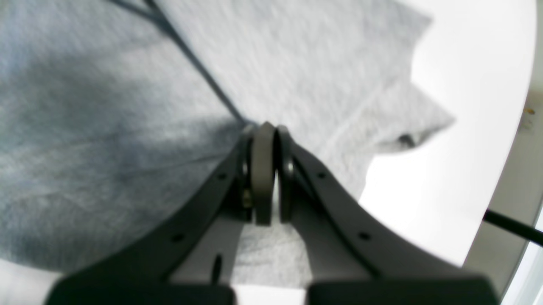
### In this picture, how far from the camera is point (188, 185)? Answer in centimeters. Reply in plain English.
Along the camera's viewing axis, point (188, 185) is 14.5 centimeters out.

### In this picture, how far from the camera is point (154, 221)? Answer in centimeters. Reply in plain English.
Along the camera's viewing axis, point (154, 221) is 14.2 centimeters out.

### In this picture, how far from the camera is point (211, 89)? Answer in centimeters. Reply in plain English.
Along the camera's viewing axis, point (211, 89) is 13.8 centimeters out.

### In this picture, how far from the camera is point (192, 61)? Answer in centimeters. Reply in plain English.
Along the camera's viewing axis, point (192, 61) is 13.3 centimeters out.

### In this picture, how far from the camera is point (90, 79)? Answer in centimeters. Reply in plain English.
Along the camera's viewing axis, point (90, 79) is 12.1 centimeters out.

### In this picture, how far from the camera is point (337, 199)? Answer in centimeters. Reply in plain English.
Along the camera's viewing axis, point (337, 199) is 7.3 centimeters out.

